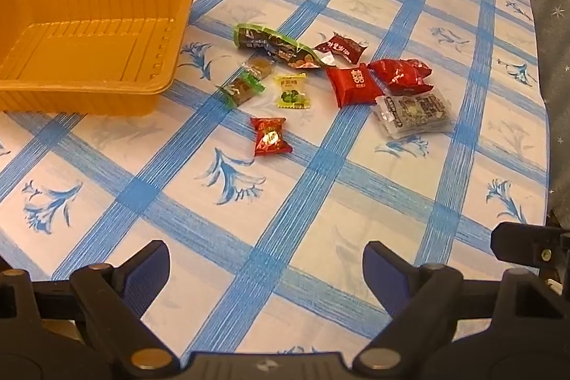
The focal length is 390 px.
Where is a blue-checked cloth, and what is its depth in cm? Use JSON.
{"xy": [266, 237], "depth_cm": 29.8}
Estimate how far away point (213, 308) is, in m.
0.26
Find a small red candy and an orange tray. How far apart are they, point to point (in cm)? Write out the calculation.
Small red candy: at (353, 84), depth ≈ 37.0 cm
Orange tray: at (74, 42), depth ≈ 42.2 cm
Offset in the image plane ≈ 32.7 cm
Depth offset = 42.2 − 37.0 = 5.2 cm
Total distance = √(offset in the image plane² + depth offset²) = √(32.7² + 5.2²) = 33.1 cm
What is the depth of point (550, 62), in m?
0.80
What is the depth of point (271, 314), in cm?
26.1
